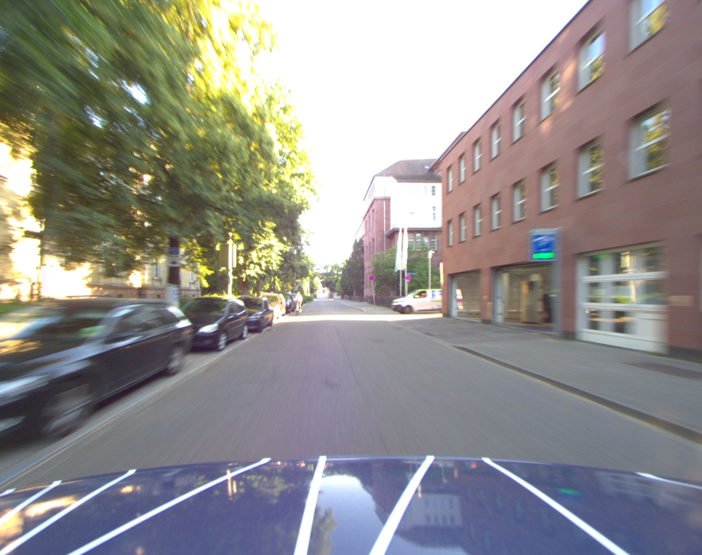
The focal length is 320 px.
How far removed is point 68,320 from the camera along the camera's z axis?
400 cm

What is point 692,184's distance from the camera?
706 cm

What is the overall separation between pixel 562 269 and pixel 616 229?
1917 millimetres

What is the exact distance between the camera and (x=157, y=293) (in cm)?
3349

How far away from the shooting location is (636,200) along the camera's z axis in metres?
8.15

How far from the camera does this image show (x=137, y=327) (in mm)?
4699

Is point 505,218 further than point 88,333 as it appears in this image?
Yes

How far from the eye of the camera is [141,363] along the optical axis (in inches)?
178

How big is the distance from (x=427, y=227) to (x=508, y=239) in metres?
28.8

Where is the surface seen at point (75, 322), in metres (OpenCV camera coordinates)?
(-3.84, 0.62, 4.04)

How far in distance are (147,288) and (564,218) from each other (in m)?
34.8

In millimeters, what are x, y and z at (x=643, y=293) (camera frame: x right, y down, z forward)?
(6818, 418, 8170)

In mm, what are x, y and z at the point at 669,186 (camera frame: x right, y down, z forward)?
(6590, -1859, 7453)

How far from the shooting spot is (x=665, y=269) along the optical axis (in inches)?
291

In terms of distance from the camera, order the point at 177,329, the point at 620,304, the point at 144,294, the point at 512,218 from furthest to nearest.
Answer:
the point at 144,294 → the point at 512,218 → the point at 620,304 → the point at 177,329

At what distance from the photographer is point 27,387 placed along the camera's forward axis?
2782 mm

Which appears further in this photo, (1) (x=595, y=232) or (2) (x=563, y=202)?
(2) (x=563, y=202)

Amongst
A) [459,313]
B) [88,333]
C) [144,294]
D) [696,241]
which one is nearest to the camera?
[88,333]

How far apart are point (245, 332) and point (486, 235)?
10957mm

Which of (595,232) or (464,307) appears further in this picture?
(464,307)

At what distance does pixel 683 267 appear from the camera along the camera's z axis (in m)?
7.09

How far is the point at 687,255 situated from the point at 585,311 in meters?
2.97

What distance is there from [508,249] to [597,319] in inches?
154
